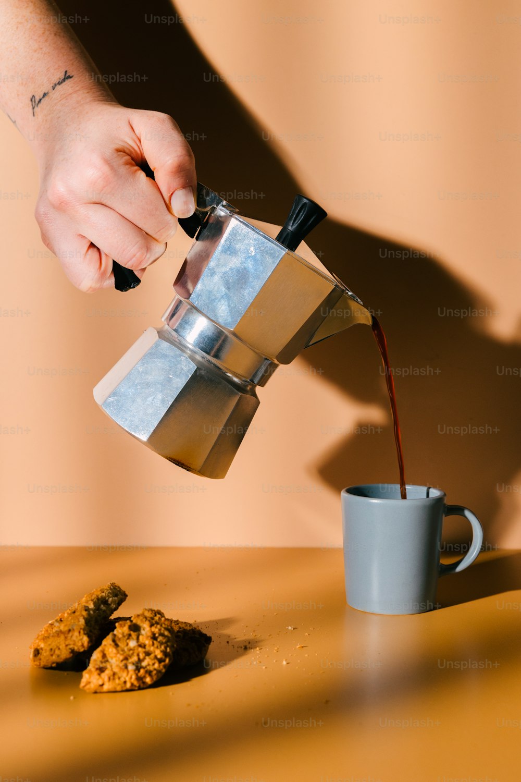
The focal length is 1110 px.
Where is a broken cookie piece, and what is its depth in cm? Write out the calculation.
Pixel: (76, 627)
Edge pixels: (33, 664), (121, 589)
Size in the image = √((121 − 33)² + (664 − 589)²) = 116 px
Real size ≈ 5.8 cm
Distance from the camera = focal length × real size / size in the image = 1110 × 5.8 / 116 = 55.5 cm
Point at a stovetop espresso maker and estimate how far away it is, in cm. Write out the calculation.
Pixel: (225, 334)
Edge pixels: (150, 447), (314, 203)
Size in the image = √((314 − 150)² + (447 − 203)²) = 294 px
Real size ≈ 15.1 cm
Distance from the camera = focal length × real size / size in the image = 1110 × 15.1 / 294 = 57.0 cm
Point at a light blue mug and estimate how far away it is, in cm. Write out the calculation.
Pixel: (397, 546)
Edge pixels: (377, 613), (416, 486)
Size in the image = √((416 − 377)² + (613 − 486)²) = 133 px
Real size ≈ 7.5 cm
Distance from the camera = focal length × real size / size in the image = 1110 × 7.5 / 133 = 62.6 cm
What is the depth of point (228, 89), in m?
0.741
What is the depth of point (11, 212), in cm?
75.3
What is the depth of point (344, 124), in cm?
74.1
